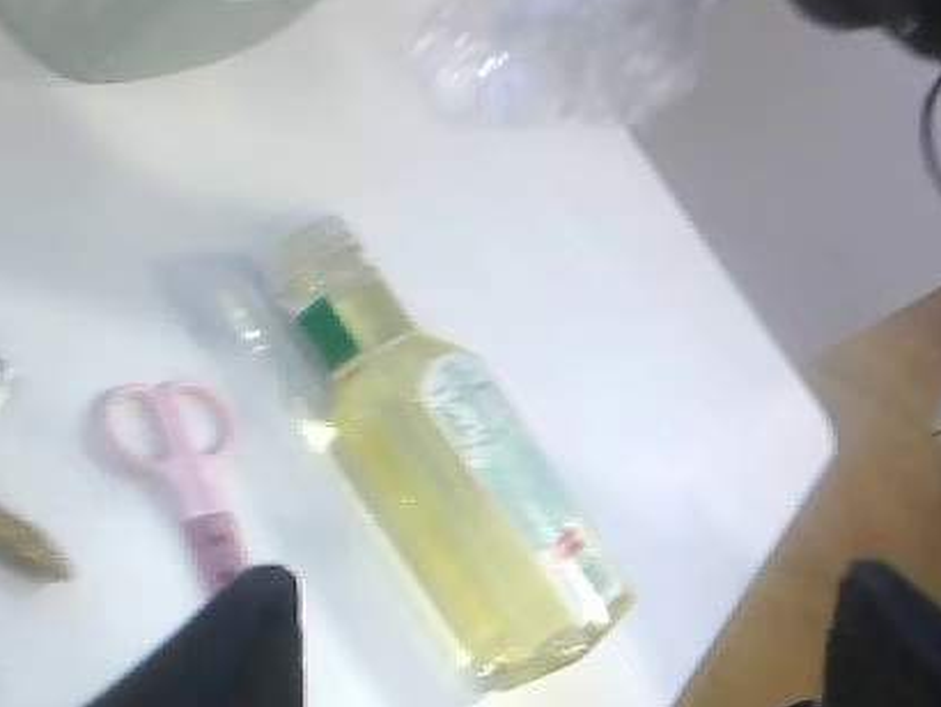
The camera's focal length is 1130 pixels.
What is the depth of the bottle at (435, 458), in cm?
44.6
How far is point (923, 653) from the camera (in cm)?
9.7
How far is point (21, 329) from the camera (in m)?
0.388
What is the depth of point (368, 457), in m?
0.450
